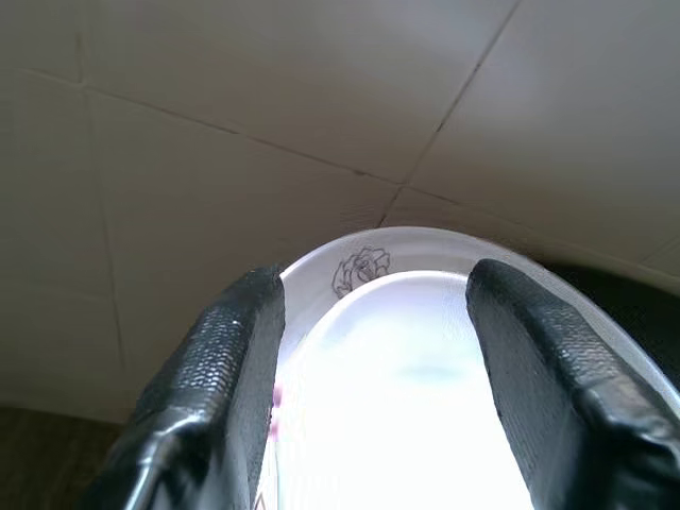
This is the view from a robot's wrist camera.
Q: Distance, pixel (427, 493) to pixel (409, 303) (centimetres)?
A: 7.2 centimetres
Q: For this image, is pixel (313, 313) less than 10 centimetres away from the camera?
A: No
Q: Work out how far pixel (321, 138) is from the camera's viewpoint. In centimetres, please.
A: 23.4 centimetres
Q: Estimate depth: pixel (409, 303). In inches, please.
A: 7.3 inches
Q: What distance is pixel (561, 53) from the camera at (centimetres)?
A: 19.5 centimetres
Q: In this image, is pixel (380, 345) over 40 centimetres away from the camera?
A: No
